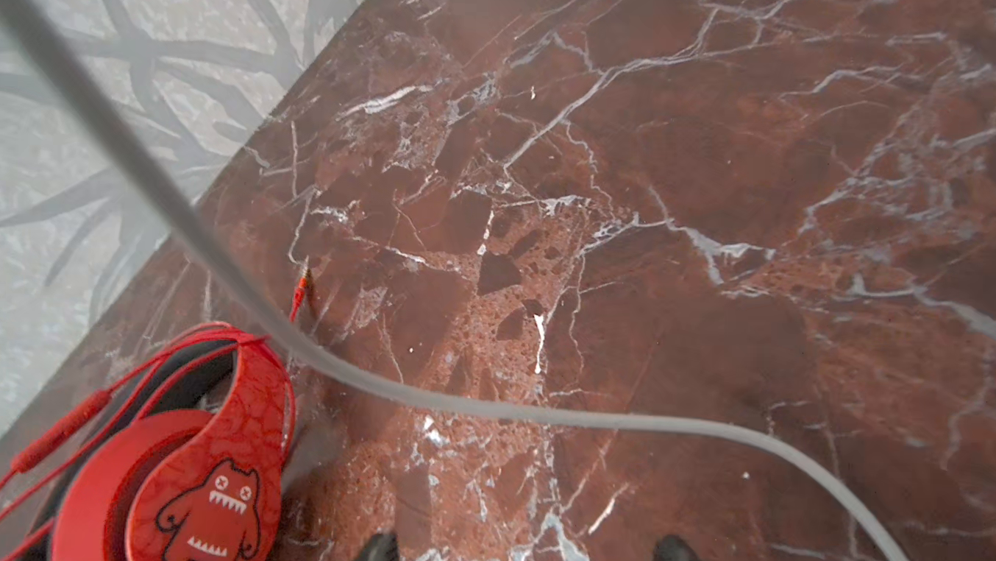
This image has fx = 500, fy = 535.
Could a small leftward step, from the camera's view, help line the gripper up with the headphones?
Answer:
yes
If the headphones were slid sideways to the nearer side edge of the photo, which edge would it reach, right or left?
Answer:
left
